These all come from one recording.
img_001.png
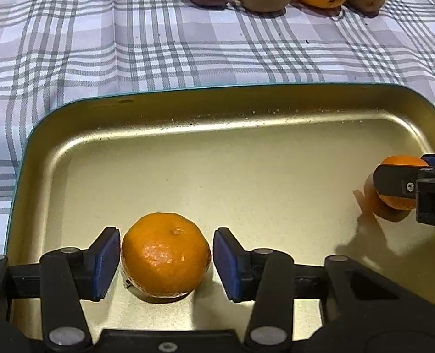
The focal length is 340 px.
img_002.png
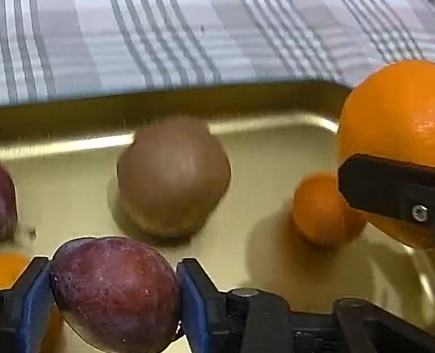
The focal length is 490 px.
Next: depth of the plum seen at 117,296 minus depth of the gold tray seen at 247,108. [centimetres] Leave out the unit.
-16.8
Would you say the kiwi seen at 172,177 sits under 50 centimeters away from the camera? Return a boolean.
true
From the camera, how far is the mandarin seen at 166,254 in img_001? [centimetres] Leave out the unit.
15.2
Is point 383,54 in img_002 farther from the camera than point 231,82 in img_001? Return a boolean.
true
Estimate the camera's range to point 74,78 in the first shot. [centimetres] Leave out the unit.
22.3
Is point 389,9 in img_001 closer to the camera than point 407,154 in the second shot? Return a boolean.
false
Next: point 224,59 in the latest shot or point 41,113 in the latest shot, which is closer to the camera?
point 41,113 in the latest shot
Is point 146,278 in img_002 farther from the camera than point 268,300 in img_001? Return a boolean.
true
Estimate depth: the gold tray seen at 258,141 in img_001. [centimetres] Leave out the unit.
24.0
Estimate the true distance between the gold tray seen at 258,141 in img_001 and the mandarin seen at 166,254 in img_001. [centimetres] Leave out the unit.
11.9
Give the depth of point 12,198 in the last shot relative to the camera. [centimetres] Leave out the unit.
21.7
